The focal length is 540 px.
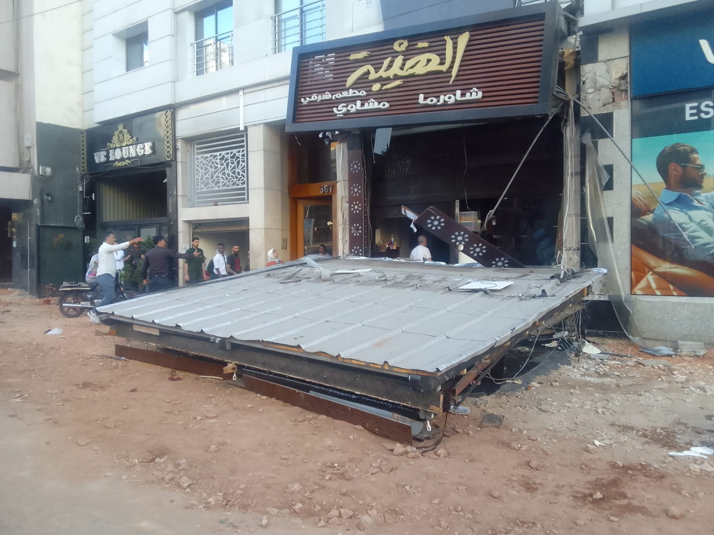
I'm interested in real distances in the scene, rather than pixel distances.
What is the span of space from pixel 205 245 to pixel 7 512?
454 inches

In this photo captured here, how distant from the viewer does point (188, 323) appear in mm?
5320

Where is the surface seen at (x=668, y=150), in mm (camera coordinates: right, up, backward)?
(4583, 1731, -7969)

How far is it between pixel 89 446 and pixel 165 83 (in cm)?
1206

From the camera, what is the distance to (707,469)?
3.85 m

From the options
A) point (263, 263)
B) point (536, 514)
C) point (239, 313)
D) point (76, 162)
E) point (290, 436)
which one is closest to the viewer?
point (536, 514)

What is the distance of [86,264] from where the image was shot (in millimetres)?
17359

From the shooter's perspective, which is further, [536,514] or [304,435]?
[304,435]

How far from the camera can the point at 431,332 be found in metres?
4.20

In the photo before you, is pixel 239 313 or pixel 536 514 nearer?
pixel 536 514

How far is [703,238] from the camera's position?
7.72 metres

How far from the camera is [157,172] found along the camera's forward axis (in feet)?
52.6

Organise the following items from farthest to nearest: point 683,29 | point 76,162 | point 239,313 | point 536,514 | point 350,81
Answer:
point 76,162
point 350,81
point 683,29
point 239,313
point 536,514

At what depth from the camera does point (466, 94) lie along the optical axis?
8617 mm

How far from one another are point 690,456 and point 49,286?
1660 centimetres

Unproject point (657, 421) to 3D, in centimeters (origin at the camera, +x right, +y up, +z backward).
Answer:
(277, -143, -499)

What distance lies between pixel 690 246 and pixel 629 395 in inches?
127

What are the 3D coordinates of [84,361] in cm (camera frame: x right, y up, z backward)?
(-365, -126, -724)

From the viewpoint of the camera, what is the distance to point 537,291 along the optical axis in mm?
5008

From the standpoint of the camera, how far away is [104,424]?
15.8 feet

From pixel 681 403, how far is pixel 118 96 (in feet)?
51.3

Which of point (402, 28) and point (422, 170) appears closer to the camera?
point (402, 28)

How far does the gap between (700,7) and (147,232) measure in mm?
14102
